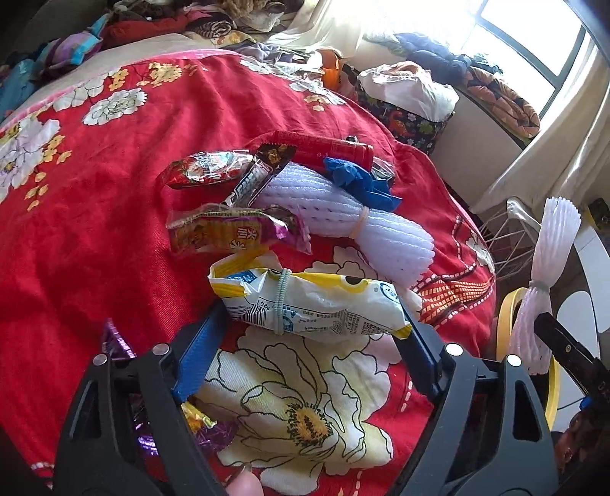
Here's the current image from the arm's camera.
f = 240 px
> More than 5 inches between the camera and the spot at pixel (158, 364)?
No.
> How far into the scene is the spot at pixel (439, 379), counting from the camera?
0.060 meters.
